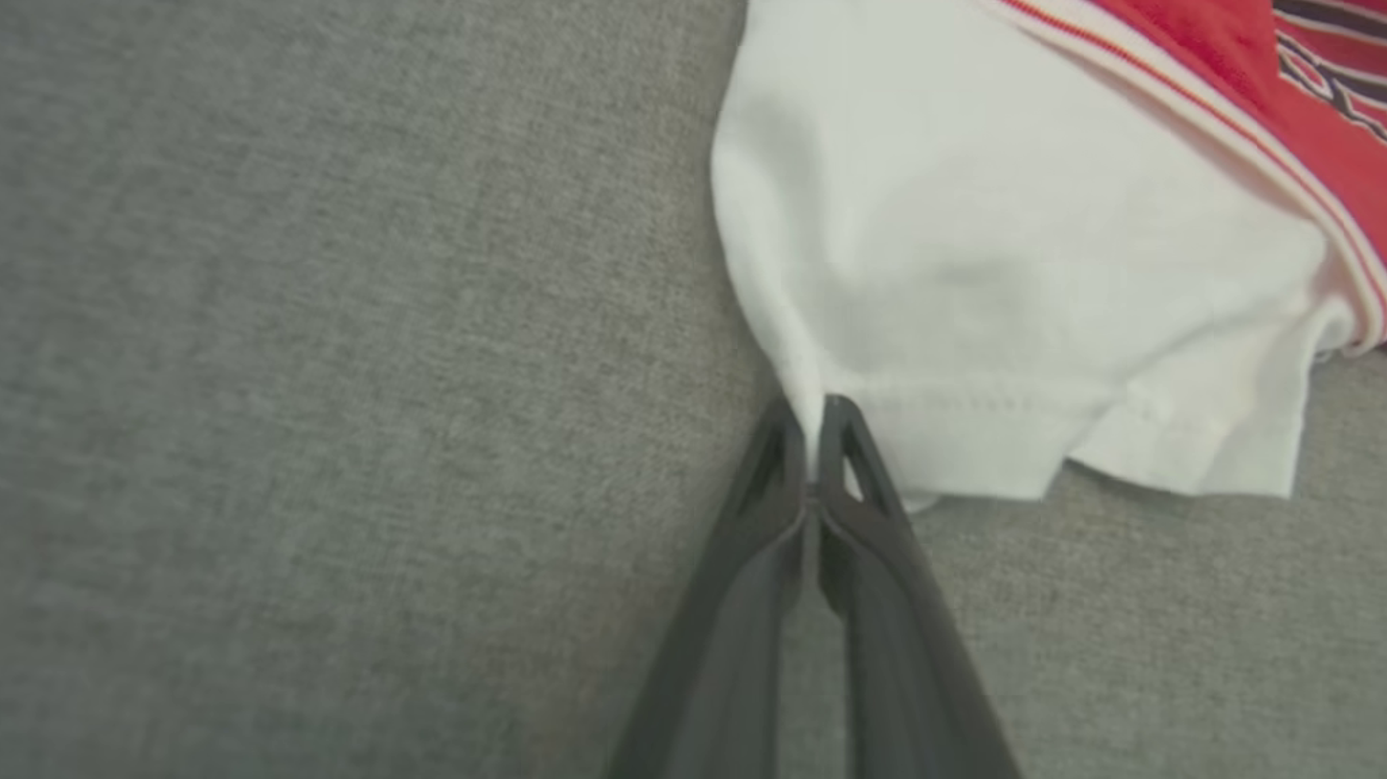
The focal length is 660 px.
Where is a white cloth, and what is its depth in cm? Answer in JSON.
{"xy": [1025, 272], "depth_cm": 10.4}
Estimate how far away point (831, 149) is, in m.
0.107
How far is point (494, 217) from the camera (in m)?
0.093
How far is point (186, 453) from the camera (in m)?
0.075
